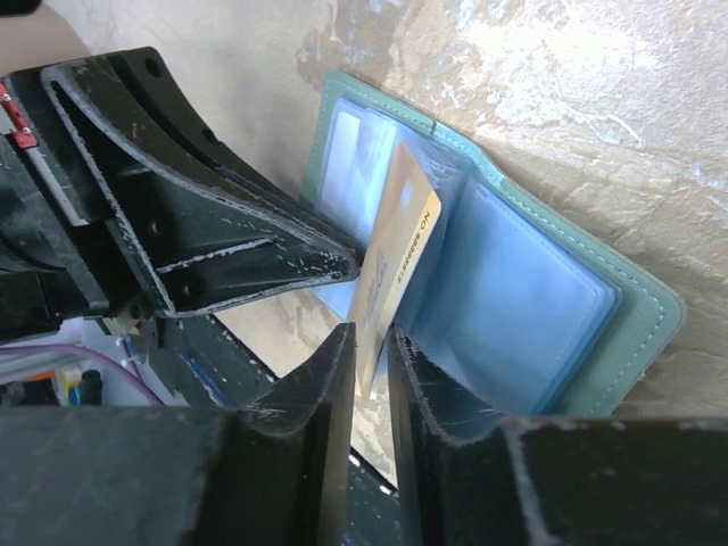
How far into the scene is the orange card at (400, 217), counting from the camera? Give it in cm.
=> ~14.3 centimetres
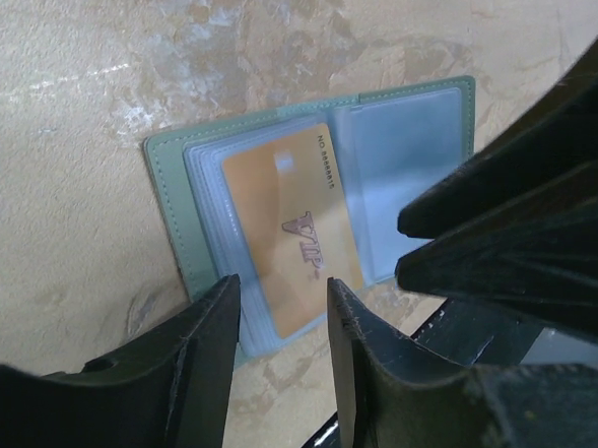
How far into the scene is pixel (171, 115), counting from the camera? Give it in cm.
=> ~14.7 centimetres
